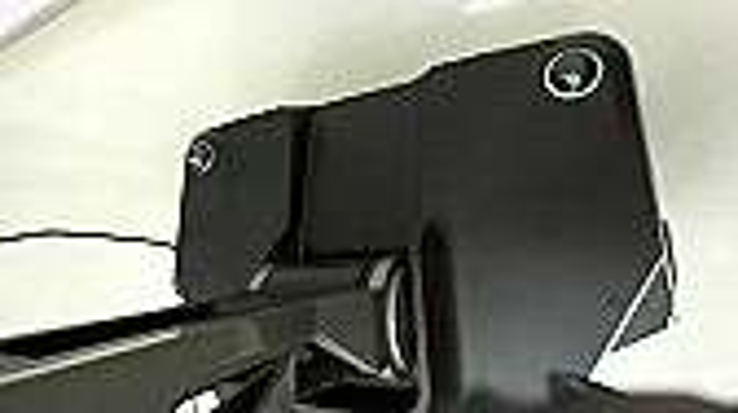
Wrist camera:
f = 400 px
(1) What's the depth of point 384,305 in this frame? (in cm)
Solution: about 36.7cm
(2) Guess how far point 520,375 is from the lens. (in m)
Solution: about 0.380m
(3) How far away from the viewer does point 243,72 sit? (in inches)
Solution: about 38.5in
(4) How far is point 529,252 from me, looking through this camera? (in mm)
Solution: about 399mm
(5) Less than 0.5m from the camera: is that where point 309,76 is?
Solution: nope
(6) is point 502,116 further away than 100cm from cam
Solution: nope
